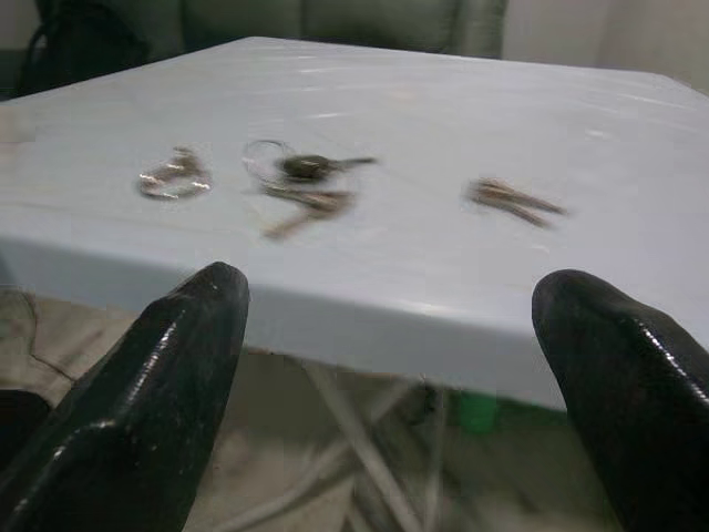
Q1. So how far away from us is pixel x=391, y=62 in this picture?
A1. The depth is 27.5 in.

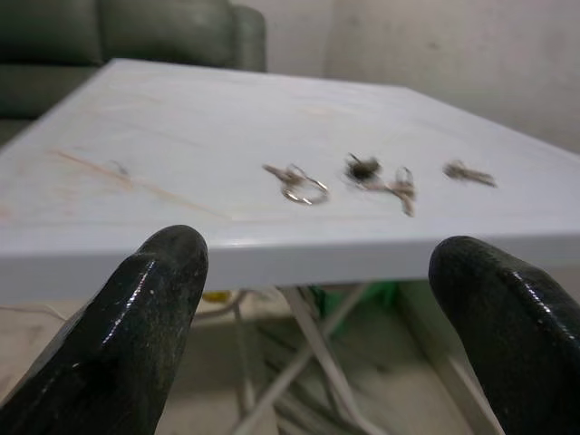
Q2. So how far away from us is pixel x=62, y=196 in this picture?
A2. The depth is 12.1 in.

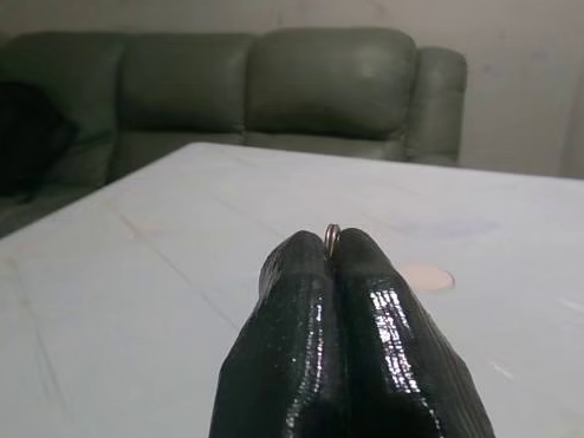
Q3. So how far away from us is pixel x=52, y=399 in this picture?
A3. The depth is 9.7 in.

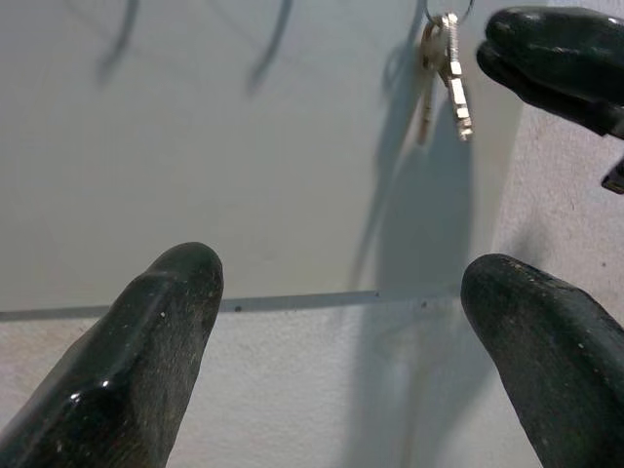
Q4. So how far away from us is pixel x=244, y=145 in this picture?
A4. The depth is 7.9 in.

